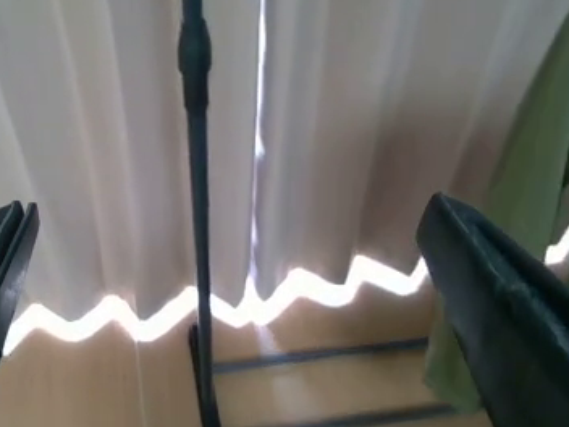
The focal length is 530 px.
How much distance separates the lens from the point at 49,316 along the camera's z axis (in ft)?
3.837

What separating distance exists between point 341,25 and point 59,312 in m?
0.856

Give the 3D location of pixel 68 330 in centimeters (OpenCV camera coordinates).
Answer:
(-51.0, 27.5, 117.5)

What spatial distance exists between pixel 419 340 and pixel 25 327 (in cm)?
91.0

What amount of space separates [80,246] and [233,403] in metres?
0.462

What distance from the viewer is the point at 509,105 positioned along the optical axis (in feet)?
3.492

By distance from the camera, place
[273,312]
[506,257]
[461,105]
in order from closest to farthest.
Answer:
[506,257], [461,105], [273,312]

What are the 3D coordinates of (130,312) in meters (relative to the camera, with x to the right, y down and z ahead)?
(-0.368, 0.234, 1.209)

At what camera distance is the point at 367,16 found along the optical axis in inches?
32.63

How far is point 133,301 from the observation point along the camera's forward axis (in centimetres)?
117.3

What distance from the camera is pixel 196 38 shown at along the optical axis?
49.9 centimetres

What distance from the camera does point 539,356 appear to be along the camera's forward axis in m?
0.102

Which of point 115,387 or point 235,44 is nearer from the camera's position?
point 235,44

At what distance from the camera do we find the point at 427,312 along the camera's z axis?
1.301 m

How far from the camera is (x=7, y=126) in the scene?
770 millimetres

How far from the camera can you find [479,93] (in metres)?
1.029

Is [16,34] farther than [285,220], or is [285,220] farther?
[285,220]

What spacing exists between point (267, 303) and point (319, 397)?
0.249 meters

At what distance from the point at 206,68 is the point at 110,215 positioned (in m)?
0.570

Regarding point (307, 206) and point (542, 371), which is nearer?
point (542, 371)

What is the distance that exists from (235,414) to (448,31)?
2.661 ft

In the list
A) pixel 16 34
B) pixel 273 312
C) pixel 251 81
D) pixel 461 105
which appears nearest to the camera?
pixel 16 34

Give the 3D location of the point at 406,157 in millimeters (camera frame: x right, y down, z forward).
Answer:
(228, -109, 1101)
